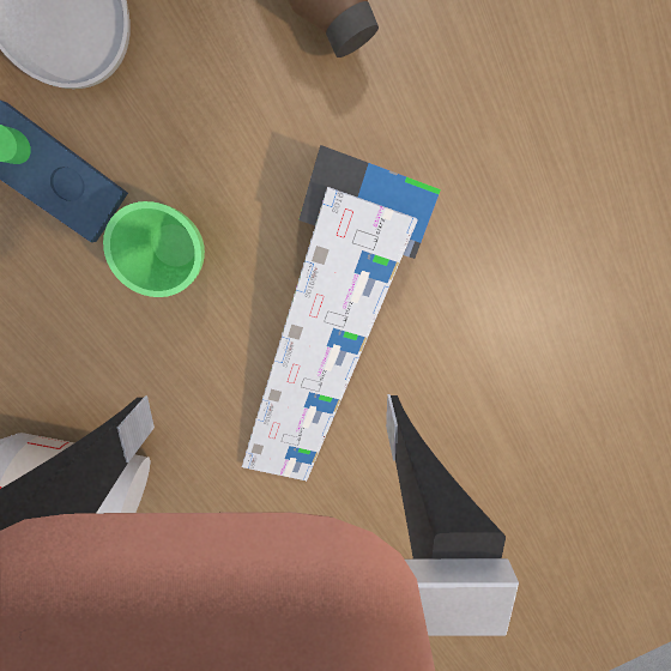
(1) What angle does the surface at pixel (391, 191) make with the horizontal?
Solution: 0 deg
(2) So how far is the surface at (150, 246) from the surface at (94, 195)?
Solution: 4.7 cm
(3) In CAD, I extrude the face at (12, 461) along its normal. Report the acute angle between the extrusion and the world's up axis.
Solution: 59 deg
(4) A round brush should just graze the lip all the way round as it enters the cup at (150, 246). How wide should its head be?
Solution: 5.2 cm
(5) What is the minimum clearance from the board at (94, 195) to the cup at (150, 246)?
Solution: 2.2 cm
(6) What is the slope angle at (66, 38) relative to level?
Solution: 0 deg
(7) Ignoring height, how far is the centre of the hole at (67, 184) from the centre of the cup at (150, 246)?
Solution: 7.7 cm
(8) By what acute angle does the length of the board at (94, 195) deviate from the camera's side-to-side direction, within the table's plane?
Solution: 39 deg
